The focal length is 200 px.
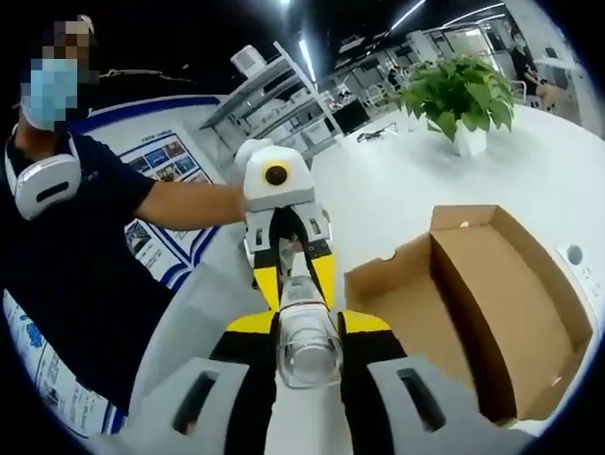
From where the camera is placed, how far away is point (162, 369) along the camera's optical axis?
0.791ft

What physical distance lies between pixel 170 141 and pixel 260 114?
8.022 ft

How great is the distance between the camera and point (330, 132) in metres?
2.302

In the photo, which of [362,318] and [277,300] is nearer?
[362,318]

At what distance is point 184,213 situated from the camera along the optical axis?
0.344 meters

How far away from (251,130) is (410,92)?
3.751 metres

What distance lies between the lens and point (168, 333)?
0.295m

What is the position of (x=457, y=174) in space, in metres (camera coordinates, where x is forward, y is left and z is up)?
(0.424, -0.425, 0.143)

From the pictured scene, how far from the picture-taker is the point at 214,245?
72.40 inches

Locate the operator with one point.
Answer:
(83, 245)

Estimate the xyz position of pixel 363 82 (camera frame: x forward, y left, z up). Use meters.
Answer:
(5.015, -1.900, 4.554)

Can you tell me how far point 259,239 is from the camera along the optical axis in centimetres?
20.2

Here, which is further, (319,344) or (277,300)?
(277,300)

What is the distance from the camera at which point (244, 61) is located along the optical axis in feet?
5.704

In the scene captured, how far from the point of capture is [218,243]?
6.193 ft

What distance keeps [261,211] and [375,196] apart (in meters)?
0.474

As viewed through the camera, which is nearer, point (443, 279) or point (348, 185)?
point (443, 279)

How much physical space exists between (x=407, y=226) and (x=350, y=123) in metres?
2.533
